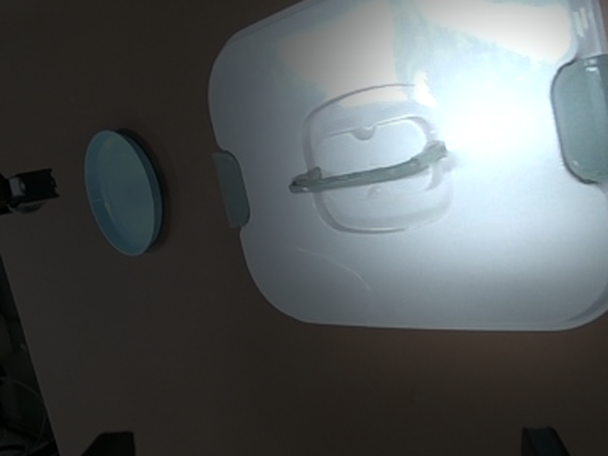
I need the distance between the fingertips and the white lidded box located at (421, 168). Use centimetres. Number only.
26.5
